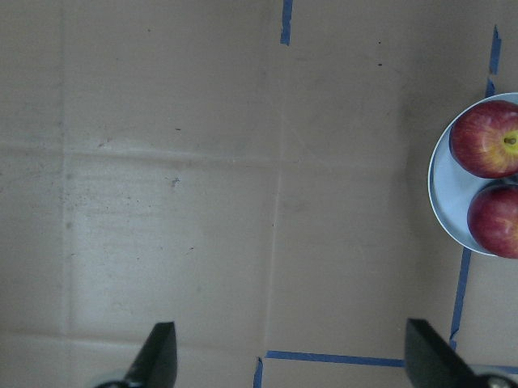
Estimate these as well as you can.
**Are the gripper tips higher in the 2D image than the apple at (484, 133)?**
no

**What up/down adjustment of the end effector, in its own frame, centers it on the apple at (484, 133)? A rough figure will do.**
10 centimeters up

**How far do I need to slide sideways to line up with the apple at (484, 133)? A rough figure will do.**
20 centimeters right

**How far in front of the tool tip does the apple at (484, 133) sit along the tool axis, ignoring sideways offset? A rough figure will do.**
~21 centimeters

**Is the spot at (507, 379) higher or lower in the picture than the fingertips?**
lower

